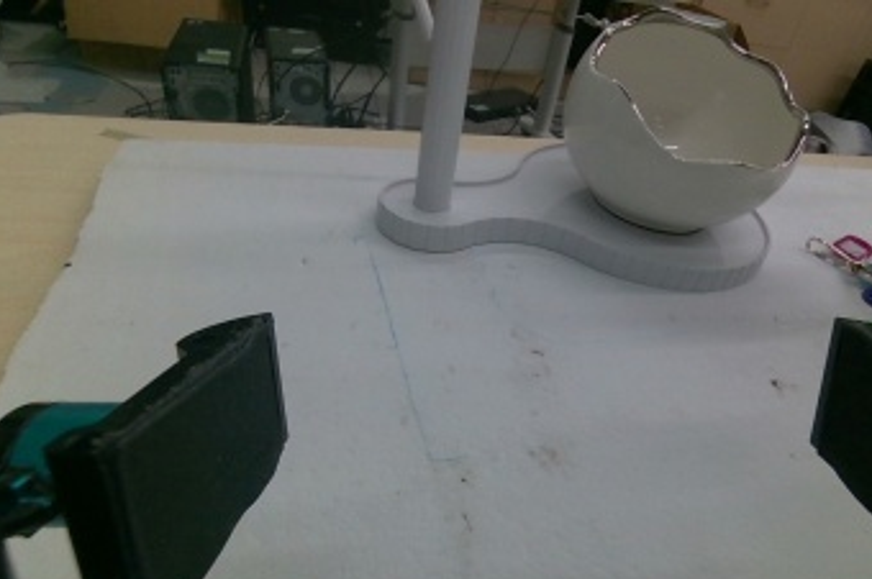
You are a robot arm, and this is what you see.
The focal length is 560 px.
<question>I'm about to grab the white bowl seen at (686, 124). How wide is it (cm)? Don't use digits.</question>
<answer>Twelve centimetres</answer>
